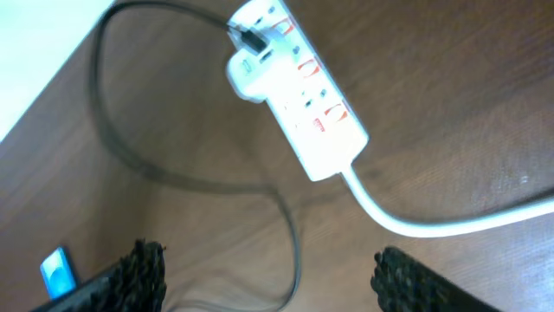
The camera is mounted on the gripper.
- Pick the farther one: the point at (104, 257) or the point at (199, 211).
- the point at (104, 257)
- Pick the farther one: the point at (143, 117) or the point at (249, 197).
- the point at (143, 117)
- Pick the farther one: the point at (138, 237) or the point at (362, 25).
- the point at (138, 237)
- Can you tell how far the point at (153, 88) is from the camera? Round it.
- 39 cm
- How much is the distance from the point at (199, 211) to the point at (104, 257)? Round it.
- 20 cm
